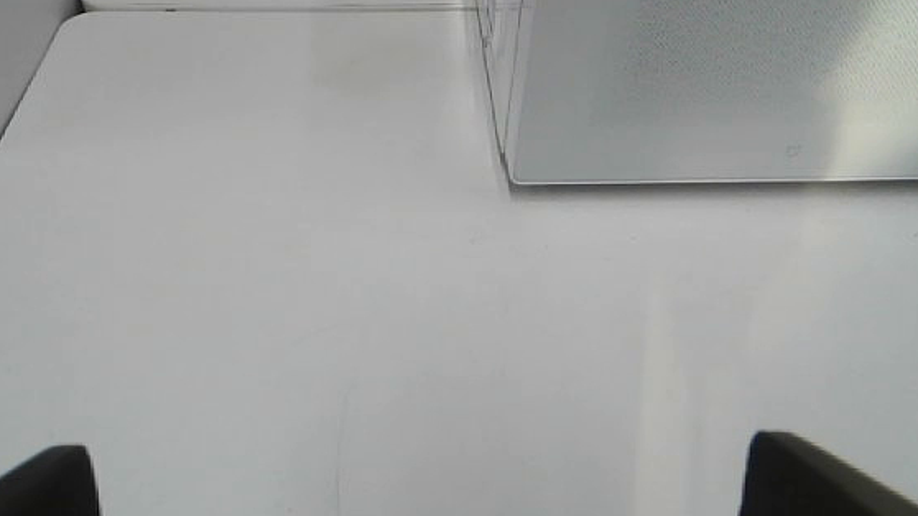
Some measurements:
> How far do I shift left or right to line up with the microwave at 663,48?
14.3 centimetres to the right
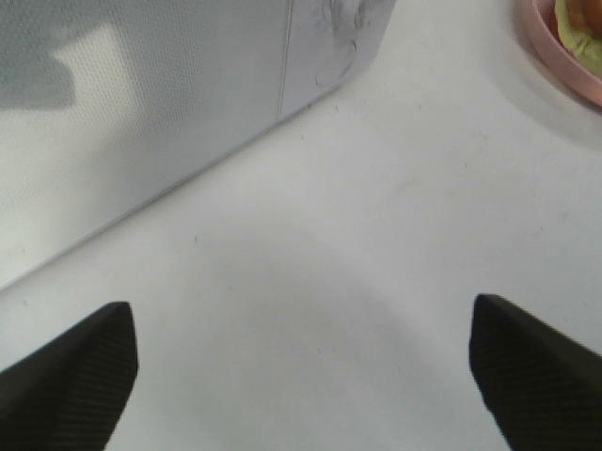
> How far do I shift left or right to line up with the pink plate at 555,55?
22.9 centimetres to the right
